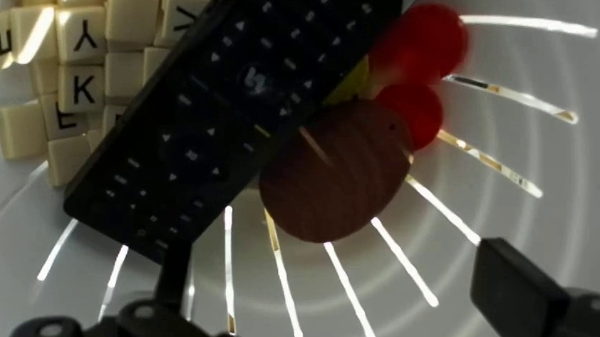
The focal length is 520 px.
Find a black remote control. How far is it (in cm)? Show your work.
Pixel: (236, 90)
Edge pixels: (190, 29), (300, 124)
Apparent span = √((300 - 190)² + (124 - 29)²) = 145 px
Physical span ≈ 5.4 cm
Distance from the camera = focal length × physical span / apparent span = 520 × 5.4 / 145 = 19.4 cm
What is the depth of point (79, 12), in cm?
18.8
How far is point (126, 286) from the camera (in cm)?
22.7
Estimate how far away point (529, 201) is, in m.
0.194
